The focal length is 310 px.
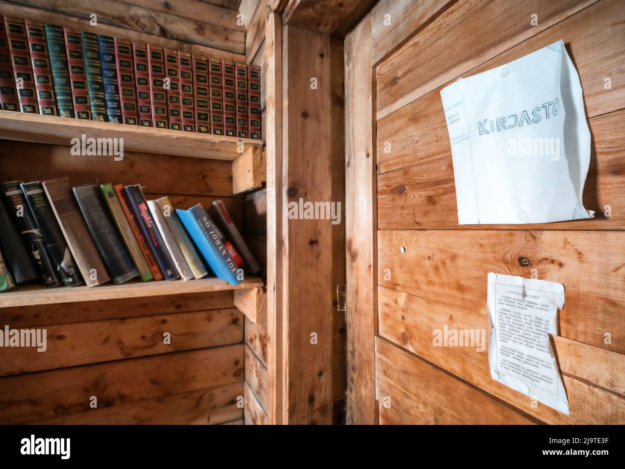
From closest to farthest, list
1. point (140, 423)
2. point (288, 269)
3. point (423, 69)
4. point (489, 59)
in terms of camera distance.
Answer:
1. point (489, 59)
2. point (423, 69)
3. point (288, 269)
4. point (140, 423)

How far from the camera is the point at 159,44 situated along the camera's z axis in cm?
113

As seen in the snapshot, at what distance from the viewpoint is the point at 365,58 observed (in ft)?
2.81

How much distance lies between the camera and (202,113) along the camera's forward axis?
39.4 inches

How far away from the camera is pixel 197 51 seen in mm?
1191

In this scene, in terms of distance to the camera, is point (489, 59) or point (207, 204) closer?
point (489, 59)

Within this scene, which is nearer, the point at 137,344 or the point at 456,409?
the point at 456,409

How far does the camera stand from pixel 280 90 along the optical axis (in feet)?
3.00

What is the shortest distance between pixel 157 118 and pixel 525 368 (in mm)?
1085

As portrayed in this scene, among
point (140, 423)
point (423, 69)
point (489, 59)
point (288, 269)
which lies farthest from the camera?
point (140, 423)

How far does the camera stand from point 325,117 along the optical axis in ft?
3.10

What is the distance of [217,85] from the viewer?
40.0 inches

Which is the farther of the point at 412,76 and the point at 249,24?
the point at 249,24

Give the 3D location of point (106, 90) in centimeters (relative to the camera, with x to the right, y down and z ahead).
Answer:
(-59, -41, 89)

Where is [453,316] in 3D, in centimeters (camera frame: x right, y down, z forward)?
(27, 16, 59)

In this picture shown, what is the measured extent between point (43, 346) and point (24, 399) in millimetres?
164

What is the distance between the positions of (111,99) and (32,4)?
1.46ft

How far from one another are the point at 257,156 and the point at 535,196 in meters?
0.80

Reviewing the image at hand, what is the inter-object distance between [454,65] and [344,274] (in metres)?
0.62

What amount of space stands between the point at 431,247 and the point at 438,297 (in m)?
0.10

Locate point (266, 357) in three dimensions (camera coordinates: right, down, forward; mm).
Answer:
(-155, 412, 1038)

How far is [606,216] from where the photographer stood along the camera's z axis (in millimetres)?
386

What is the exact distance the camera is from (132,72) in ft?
3.00
